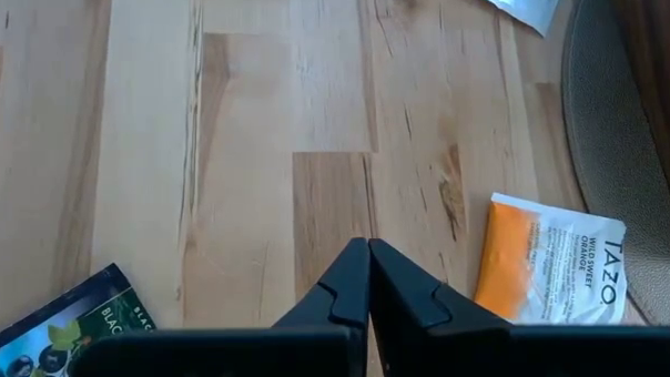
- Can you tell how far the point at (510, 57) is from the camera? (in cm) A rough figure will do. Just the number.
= 21
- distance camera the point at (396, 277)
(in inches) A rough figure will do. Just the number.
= 3
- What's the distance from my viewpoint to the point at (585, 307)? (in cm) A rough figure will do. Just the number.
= 18
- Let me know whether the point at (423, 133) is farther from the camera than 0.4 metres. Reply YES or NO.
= NO
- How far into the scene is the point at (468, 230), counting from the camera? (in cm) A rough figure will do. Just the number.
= 18
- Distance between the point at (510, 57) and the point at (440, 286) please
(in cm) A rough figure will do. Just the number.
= 18
